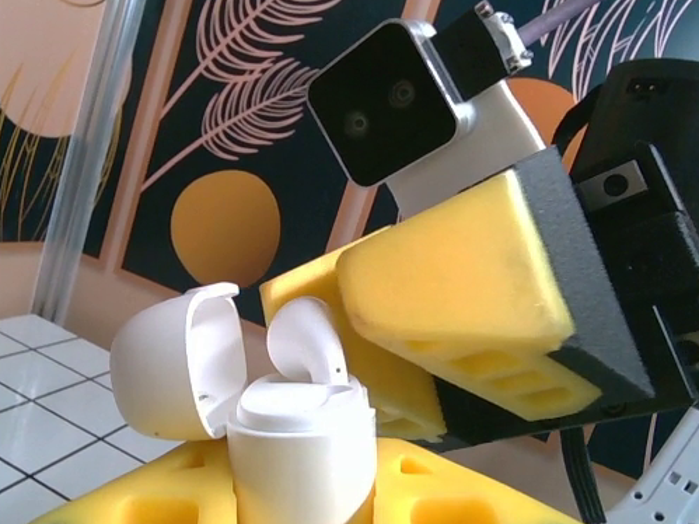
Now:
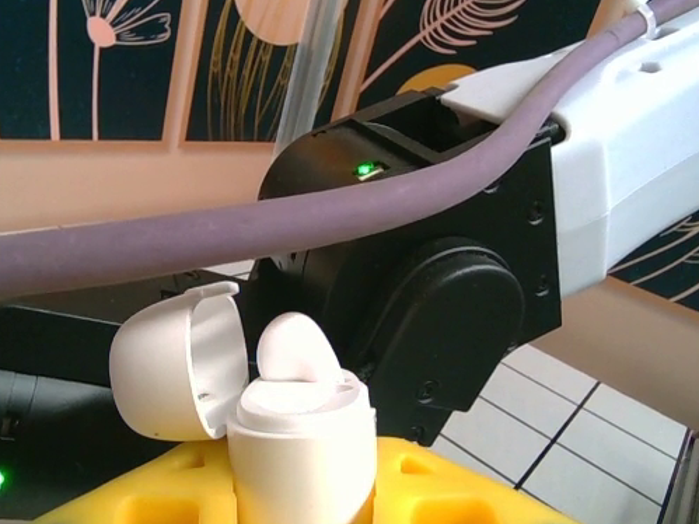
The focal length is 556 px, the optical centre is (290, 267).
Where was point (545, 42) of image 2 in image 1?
[320, 161]
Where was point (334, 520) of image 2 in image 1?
moved
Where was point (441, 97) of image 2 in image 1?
moved
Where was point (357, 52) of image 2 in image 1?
[137, 150]
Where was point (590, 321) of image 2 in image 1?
hidden
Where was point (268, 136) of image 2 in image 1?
[35, 235]
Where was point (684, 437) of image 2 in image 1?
out of view
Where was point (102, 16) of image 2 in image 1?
out of view
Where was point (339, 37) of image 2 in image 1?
[117, 132]
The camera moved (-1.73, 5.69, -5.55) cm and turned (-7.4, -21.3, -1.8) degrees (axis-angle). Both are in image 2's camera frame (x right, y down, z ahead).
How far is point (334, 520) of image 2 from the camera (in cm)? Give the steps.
In image 1: it moved, so can't triangulate
Depth by eye ≈ 6.9 cm
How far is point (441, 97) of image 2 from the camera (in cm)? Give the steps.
In image 1: it moved, so can't triangulate
Depth by eye ≈ 16.6 cm
